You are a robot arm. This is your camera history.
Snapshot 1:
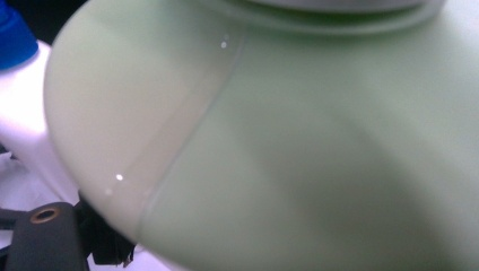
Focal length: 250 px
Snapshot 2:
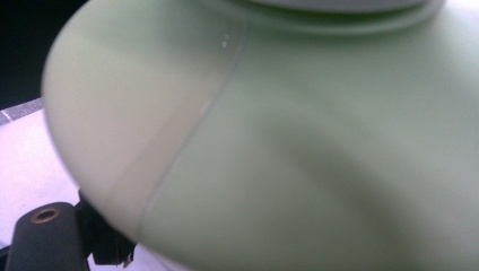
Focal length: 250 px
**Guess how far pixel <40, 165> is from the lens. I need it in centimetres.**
Roughly 32.7 cm

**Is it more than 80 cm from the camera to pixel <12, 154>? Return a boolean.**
False

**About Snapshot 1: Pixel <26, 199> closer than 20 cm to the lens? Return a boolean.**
False

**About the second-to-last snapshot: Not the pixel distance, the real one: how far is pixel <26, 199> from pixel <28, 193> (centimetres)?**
Roughly 0.8 cm

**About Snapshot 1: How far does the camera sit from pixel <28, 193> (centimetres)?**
Roughly 29.5 cm

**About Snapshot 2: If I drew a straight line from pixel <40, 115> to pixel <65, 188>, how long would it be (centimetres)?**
Roughly 15.4 cm

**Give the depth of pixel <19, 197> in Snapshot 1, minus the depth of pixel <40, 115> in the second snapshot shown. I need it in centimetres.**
-9.2 cm

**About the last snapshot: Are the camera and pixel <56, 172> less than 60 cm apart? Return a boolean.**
True

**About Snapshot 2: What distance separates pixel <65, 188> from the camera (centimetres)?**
Roughly 30.9 cm

